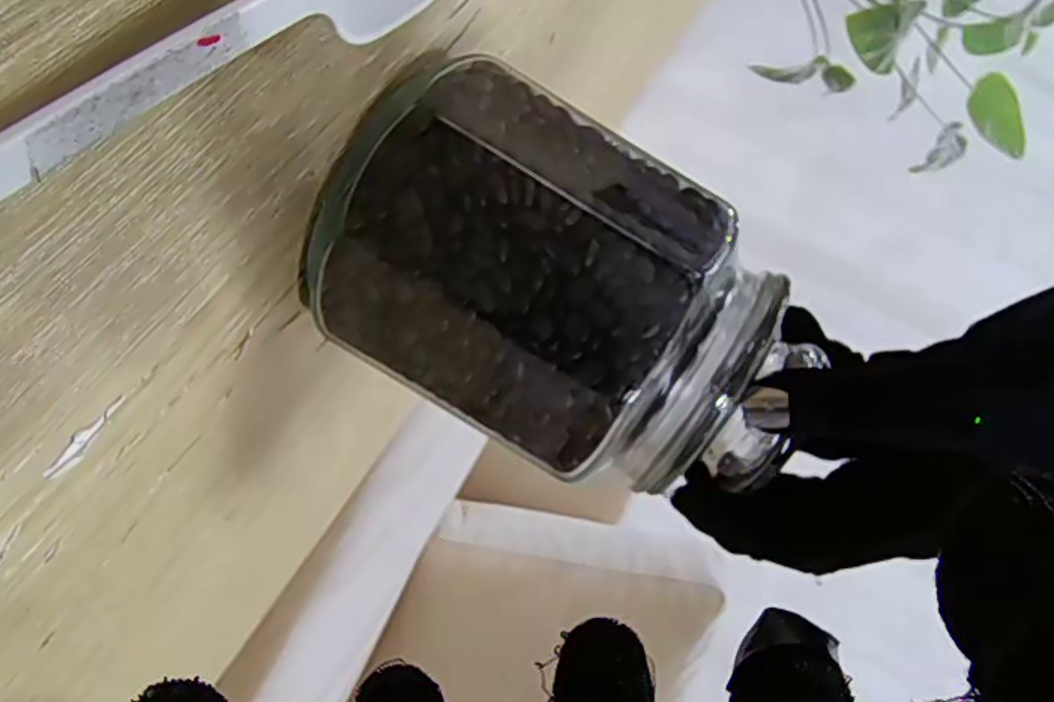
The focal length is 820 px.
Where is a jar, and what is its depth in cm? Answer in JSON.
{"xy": [526, 273], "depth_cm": 25.3}
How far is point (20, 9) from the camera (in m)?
0.123
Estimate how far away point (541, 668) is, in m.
0.568
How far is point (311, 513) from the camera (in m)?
0.496
